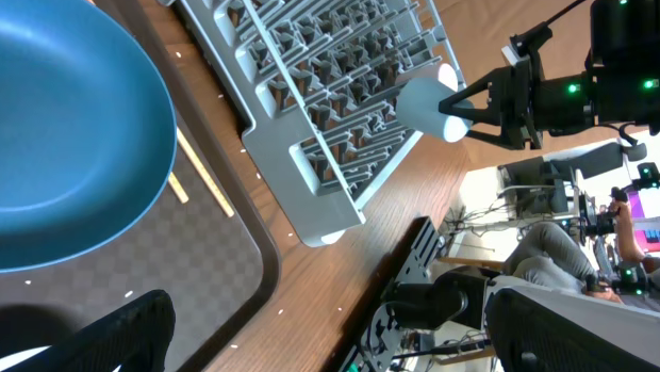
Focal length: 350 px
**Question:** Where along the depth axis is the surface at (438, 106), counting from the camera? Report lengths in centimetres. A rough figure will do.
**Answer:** Depth: 45 centimetres.

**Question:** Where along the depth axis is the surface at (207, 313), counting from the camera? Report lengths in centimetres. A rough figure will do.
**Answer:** Depth: 33 centimetres.

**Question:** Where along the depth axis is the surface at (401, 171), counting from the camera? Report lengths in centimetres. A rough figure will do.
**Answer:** Depth: 65 centimetres.

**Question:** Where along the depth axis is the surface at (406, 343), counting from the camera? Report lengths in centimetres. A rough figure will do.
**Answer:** Depth: 52 centimetres.

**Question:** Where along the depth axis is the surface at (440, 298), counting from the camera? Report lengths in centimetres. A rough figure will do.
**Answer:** Depth: 44 centimetres.

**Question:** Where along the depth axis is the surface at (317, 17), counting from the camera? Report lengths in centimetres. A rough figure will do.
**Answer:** Depth: 52 centimetres.

